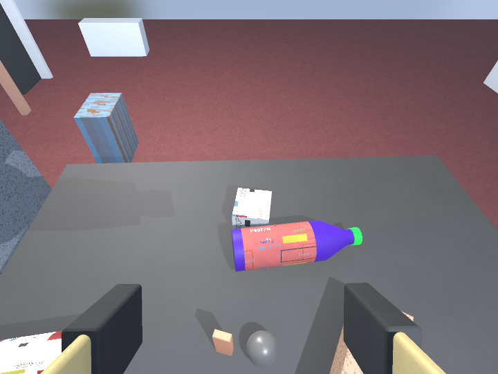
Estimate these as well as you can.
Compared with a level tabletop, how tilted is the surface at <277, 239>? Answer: 17°
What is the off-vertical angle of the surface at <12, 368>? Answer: 73°
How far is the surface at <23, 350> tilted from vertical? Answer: 77°
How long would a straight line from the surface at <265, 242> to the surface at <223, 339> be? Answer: 0.149 metres
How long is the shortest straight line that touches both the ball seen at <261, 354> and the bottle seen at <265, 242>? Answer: 0.090 metres
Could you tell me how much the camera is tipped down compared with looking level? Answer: 47°
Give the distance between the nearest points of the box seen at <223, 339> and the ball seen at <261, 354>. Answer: 0.018 metres
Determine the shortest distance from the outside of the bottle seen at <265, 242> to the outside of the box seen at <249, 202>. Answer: 0.006 metres
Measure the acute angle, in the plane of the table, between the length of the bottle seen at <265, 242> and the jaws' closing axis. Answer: 7°
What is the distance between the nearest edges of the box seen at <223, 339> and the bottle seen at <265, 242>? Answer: 0.100 metres
